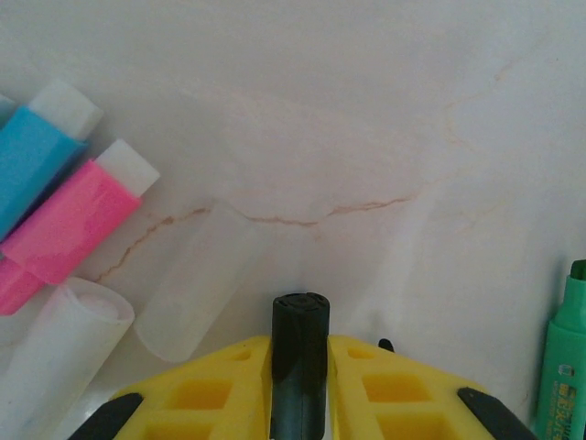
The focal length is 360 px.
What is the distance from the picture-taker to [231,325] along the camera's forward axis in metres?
0.10

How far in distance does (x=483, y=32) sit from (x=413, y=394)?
103 millimetres

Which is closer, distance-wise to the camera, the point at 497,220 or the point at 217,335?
the point at 217,335

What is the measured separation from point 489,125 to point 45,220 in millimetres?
123

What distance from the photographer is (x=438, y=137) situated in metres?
0.11

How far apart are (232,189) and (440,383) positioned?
6.2cm

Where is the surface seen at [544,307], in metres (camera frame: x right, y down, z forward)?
(0.099, 0.035, 0.141)

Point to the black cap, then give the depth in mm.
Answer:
(299, 316), 87 mm

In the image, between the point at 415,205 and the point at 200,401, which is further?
the point at 415,205

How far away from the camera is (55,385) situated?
0.251 feet

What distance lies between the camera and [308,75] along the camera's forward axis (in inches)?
3.58

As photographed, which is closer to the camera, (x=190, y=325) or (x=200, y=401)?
(x=200, y=401)

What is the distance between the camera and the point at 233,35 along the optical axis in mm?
83

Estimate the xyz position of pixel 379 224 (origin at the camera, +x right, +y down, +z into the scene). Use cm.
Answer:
(2.6, 0.1, 10.7)

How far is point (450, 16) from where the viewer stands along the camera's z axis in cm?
10.2

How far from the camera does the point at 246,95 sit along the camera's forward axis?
0.09 meters

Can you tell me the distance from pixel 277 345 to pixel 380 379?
28mm

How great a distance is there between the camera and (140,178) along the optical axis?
0.07 meters
